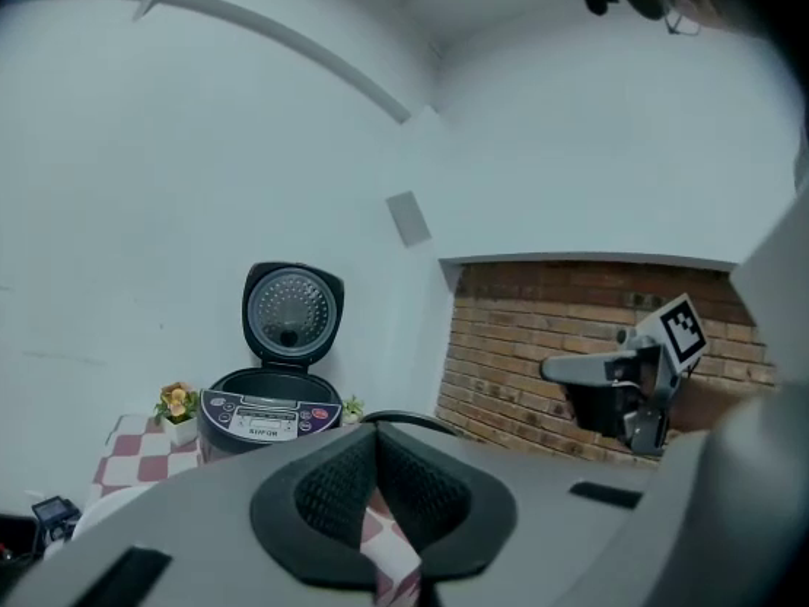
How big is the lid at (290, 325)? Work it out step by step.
True size ≈ 26.7 cm
Edges: (286, 365), (297, 265)
Size in the image = √((297 − 286)² + (365 − 265)²) = 101 px
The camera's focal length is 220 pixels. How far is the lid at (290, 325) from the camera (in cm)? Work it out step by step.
Distance = focal length × true size / size in the image = 220 × 26.7 / 101 = 58.2 cm
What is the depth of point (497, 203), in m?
0.70
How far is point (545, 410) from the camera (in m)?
0.65
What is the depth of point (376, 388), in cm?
96.9
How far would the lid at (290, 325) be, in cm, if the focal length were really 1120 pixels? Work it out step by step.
Distance = focal length × true size / size in the image = 1120 × 26.7 / 101 = 296.1 cm
